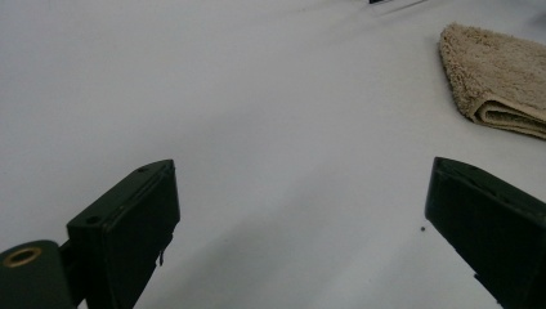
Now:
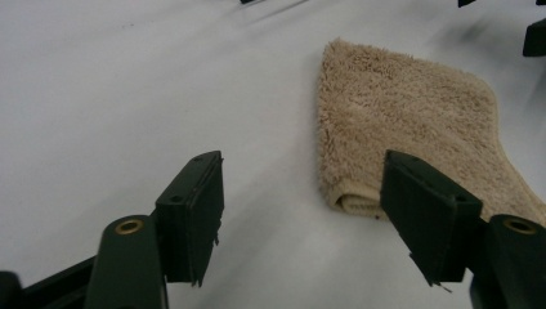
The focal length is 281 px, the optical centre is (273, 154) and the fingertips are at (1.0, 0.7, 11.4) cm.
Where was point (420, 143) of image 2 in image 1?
[531, 84]
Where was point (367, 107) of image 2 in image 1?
[484, 63]
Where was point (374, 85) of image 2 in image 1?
[486, 51]
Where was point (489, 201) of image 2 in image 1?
out of view
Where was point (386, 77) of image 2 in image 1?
[494, 48]
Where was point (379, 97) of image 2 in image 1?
[492, 58]
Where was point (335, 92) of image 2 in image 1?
[460, 52]
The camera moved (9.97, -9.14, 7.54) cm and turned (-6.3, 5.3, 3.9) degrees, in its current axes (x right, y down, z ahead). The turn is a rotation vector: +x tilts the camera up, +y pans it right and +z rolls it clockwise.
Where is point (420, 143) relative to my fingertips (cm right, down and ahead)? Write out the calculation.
Match in image 1: (531, 84)
Lens distortion: small
Corrected for the turn = (531, 84) rotated by (6.3, -5.3, -3.9) degrees = (489, 41)
Shift in y = 41 − 143 = -102 px
Pixels from centre = 41 − 154 = -113 px
Depth = (focal length × move down − pixels from centre × move ahead) / shift = (281 × (-9.14) − (-113) × 7.54) / (-102) = (-2568.34 − (-852.02)) / (-102) = -1716.32 / (-102) = 16.8 cm
Right of the camera = (x − centre x) × depth / focal length = (420 − 273) × 16.8 / 281 = 8.8 cm
Down from the camera = (y − centre y) × depth / focal length = (143 − 154) × 16.8 / 281 = -0.7 cm
From the fingertips = (right, down, depth) − fingertips = (8.8, -0.7, 16.8) − (1.0, 0.7, 11.4) = (7.8, -1.4, 5.4) cm
If I closed now, would that point be between the fingertips? no
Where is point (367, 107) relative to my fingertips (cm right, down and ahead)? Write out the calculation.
Match in image 1: (484, 63)
Lens distortion: small
Corrected for the turn = (484, 63) rotated by (6.3, -5.3, -3.9) degrees = (447, 21)
Shift in y = 21 − 107 = -86 px
Pixels from centre = 21 − 154 = -133 px
Depth = (focal length × move down − pixels from centre × move ahead) / shift = (281 × (-9.14) − (-133) × 7.54) / (-86) = (-2568.34 − (-1002.82)) / (-86) = -1565.52 / (-86) = 18.2 cm
Right of the camera = (x − centre x) × depth / focal length = (367 − 273) × 18.2 / 281 = 6.1 cm
Down from the camera = (y − centre y) × depth / focal length = (107 − 154) × 18.2 / 281 = -3.0 cm
From the fingertips = (right, down, depth) − fingertips = (6.1, -3.0, 18.2) − (1.0, 0.7, 11.4) = (5.1, -3.7, 6.8) cm
If I closed now, would that point be between the fingertips? no
